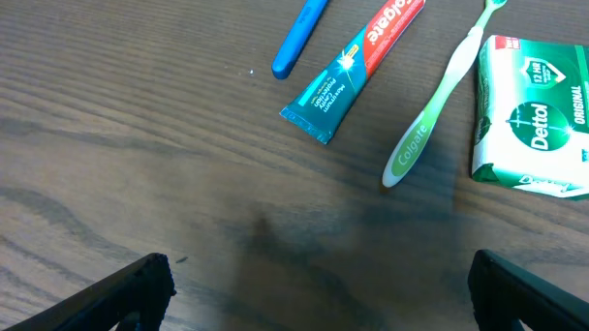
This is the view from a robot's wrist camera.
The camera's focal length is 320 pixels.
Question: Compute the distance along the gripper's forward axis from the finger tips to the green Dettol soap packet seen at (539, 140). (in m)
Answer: about 0.069 m

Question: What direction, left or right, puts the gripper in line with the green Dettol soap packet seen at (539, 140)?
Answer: right

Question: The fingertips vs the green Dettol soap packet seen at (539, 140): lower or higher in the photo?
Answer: lower

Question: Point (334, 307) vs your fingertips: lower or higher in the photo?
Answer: lower

